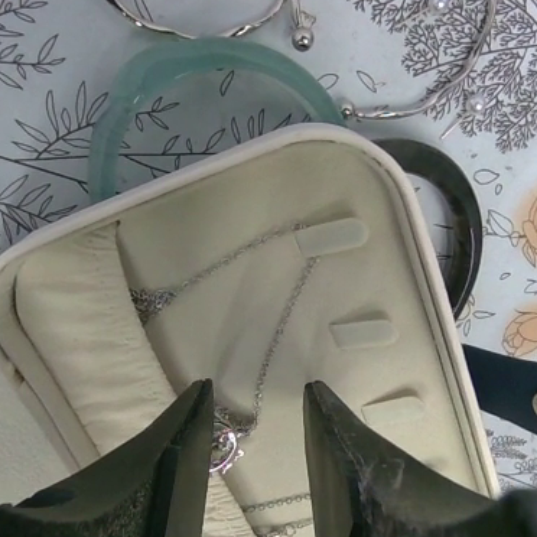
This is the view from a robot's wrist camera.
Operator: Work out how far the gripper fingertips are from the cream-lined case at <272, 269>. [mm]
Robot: 33
